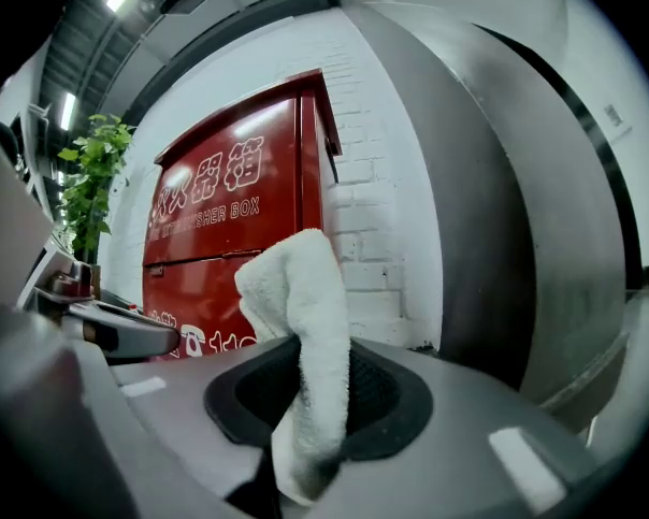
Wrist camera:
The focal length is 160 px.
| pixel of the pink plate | not in frame |
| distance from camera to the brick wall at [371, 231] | 35.8 cm |
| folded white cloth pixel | [302, 311] |
